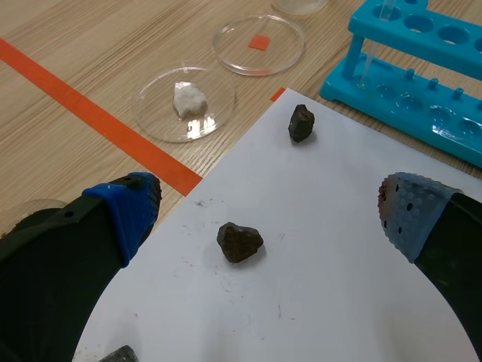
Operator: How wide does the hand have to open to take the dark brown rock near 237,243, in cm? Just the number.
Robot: 2.4
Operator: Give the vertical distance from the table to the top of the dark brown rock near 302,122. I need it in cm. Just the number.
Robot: 2.2
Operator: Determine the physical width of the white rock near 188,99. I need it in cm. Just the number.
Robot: 2.6
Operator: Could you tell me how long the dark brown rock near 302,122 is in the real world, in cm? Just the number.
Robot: 2.7
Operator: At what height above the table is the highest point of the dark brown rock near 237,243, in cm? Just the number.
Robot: 2.3
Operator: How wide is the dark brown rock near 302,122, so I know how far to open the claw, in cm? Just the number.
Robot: 1.7
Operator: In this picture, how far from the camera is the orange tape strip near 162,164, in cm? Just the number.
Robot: 23.5
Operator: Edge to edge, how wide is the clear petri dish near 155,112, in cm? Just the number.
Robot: 9.2
